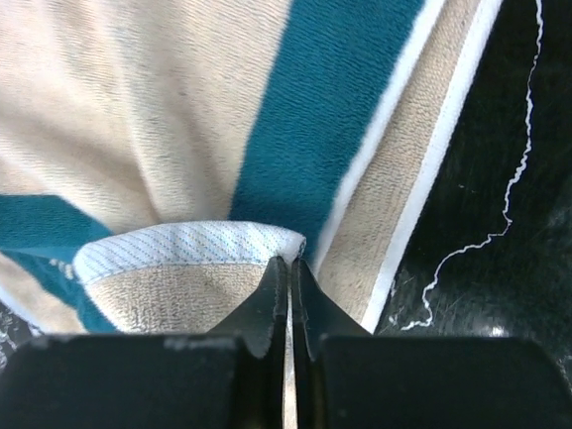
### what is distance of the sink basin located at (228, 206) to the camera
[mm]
I'd need a view that shows the sink basin, and this one doesn't.

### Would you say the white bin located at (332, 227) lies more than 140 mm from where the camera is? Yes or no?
There isn't a white bin in this view.

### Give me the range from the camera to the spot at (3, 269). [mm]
I'd estimate 323 mm.

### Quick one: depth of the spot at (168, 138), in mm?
Close to 177 mm.

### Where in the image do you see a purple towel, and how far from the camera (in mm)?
The camera can't see the purple towel from here.

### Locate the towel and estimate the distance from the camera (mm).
(123, 95), 178 mm

